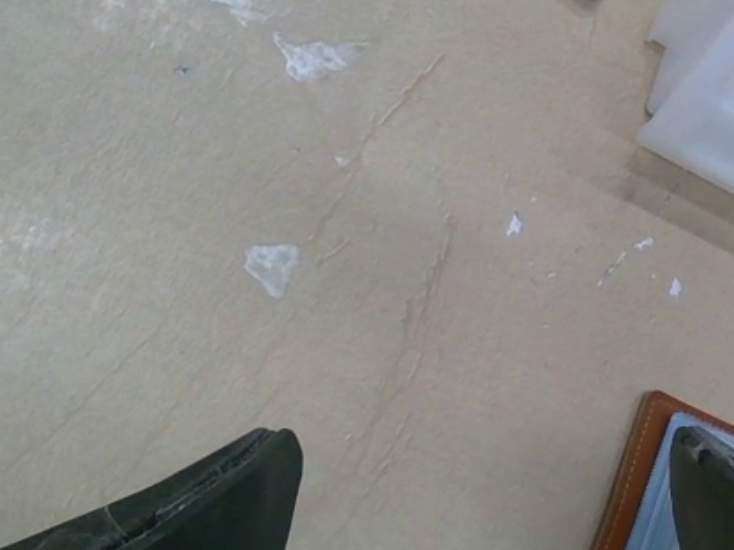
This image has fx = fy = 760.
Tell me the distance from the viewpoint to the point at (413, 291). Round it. 10 in.
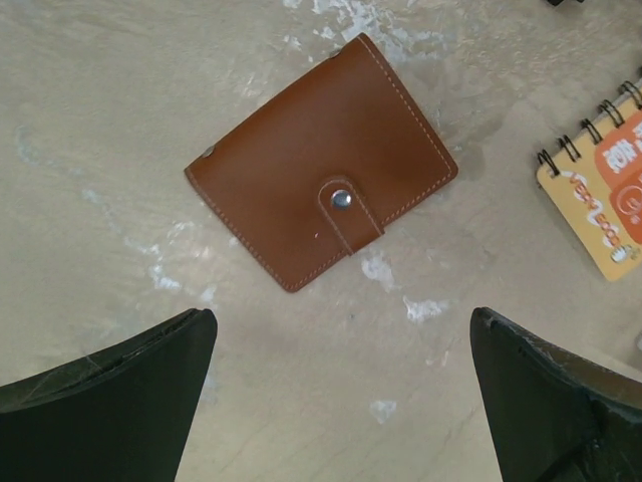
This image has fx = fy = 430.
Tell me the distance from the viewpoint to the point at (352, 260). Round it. 9 in.
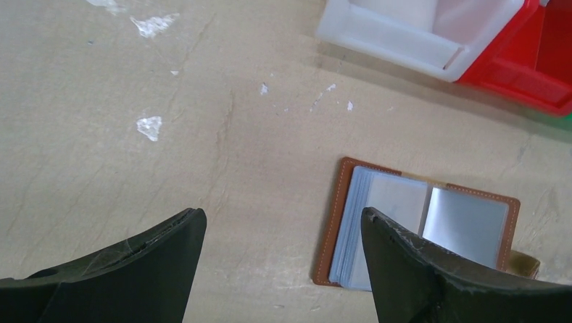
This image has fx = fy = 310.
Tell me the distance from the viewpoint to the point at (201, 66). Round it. 9 in.
